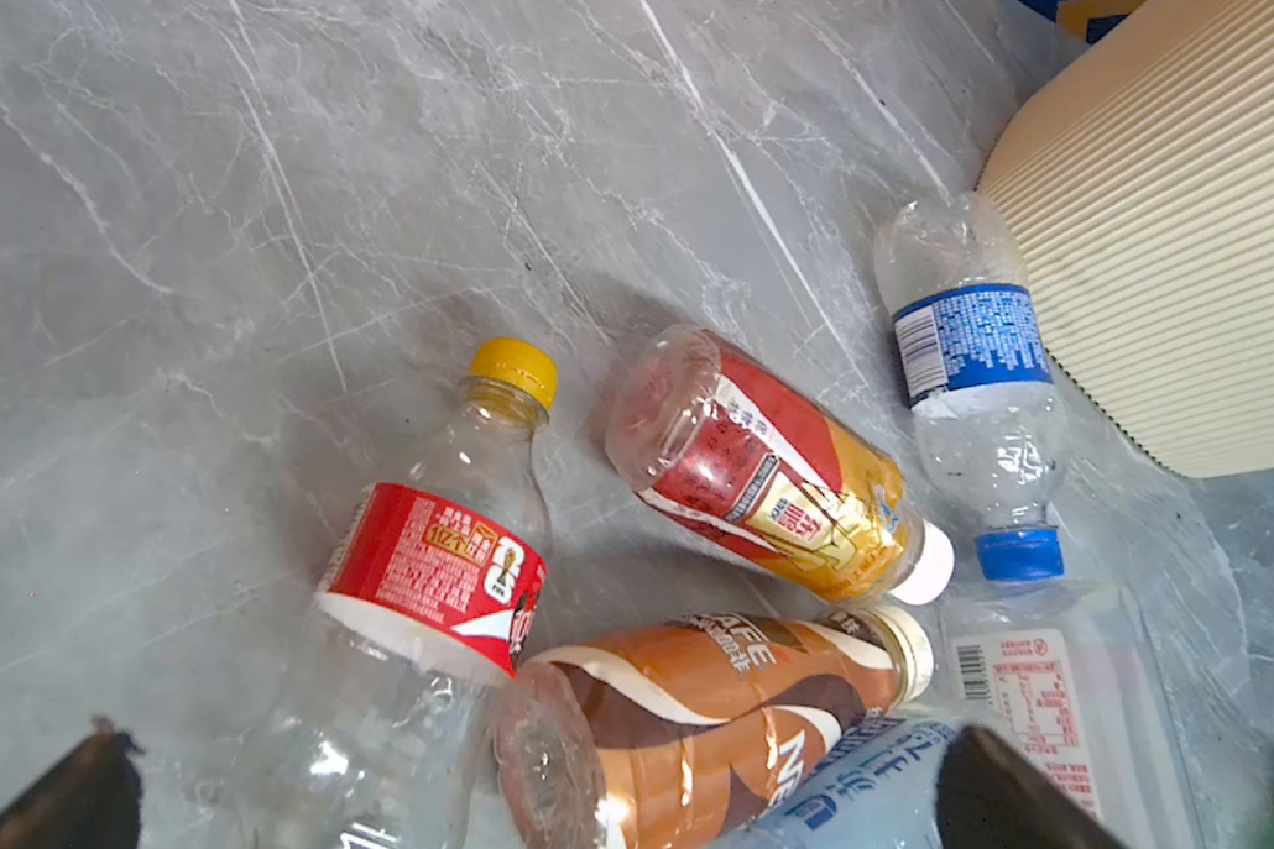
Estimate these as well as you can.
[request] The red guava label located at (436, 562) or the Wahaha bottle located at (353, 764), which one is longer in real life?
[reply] The Wahaha bottle
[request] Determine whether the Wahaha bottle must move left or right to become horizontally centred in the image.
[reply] Right
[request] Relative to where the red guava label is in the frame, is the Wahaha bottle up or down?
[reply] Down
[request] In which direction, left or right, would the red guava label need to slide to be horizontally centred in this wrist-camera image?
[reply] Right
